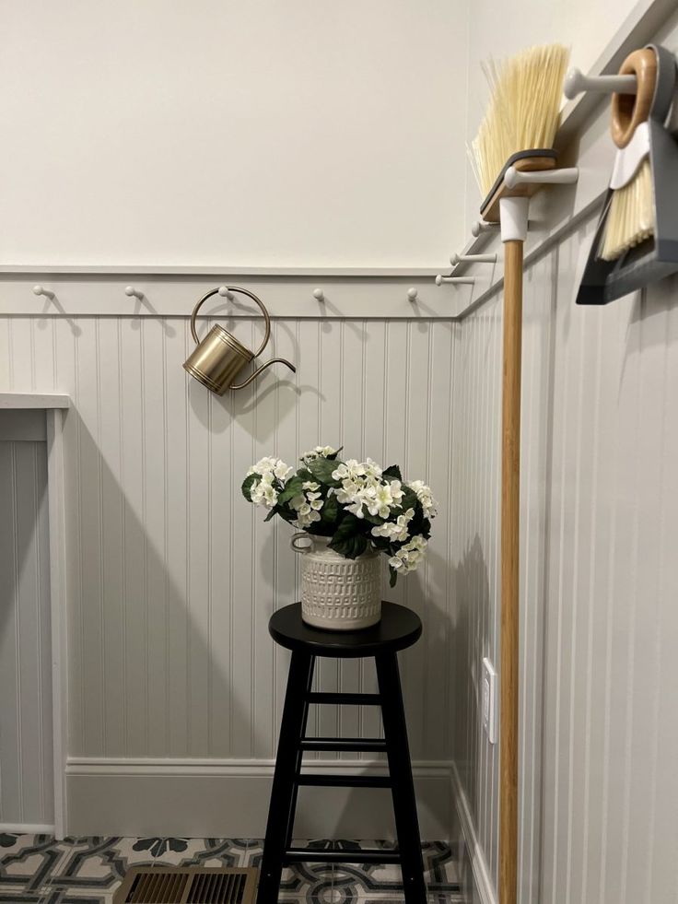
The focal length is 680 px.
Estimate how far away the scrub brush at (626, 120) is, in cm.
51.7
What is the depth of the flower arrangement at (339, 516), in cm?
120.2
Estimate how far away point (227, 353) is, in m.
1.470
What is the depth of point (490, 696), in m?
1.167
